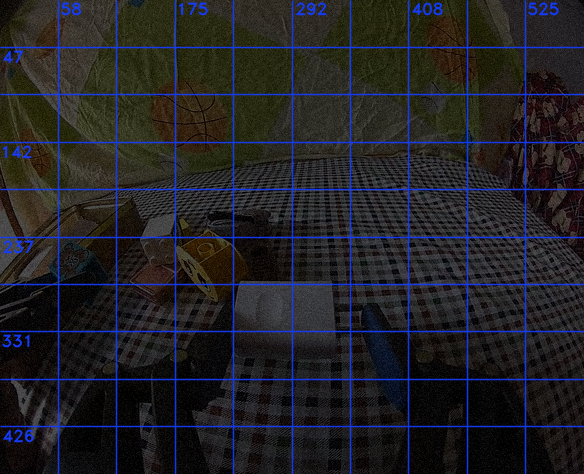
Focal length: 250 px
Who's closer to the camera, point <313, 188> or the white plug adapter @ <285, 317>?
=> the white plug adapter @ <285, 317>
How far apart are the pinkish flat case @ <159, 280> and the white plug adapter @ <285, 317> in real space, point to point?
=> approximately 0.142 m
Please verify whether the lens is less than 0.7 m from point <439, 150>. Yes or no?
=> yes
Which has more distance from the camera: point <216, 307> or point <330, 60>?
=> point <330, 60>
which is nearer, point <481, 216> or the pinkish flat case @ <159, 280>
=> the pinkish flat case @ <159, 280>
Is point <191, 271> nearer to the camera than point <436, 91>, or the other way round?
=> point <191, 271>
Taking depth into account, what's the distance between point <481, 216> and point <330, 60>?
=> approximately 0.353 m
